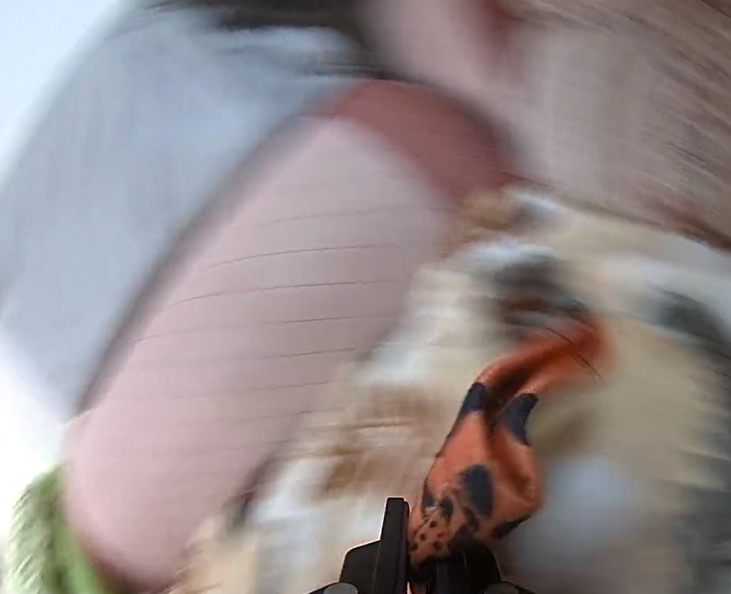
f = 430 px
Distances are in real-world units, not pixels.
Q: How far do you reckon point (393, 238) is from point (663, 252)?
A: 25.4 cm
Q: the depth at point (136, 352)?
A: 51.4 cm
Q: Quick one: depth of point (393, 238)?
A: 42.4 cm
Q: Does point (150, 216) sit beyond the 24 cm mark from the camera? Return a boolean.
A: true
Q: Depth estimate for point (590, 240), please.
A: 29.4 cm
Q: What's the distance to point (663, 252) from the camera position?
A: 22.6 cm
